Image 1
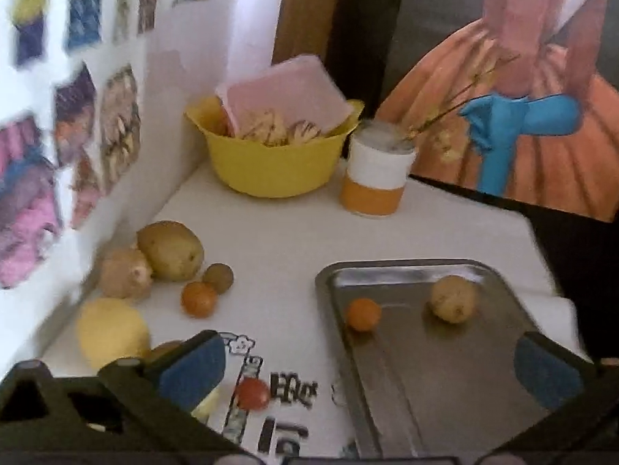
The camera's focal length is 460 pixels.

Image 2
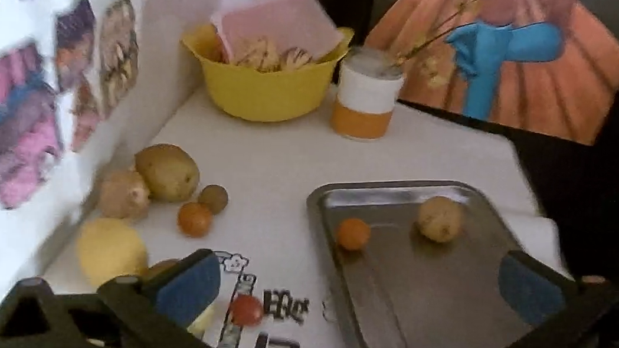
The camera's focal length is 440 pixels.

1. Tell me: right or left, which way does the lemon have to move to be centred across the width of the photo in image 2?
right
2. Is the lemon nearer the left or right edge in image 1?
left
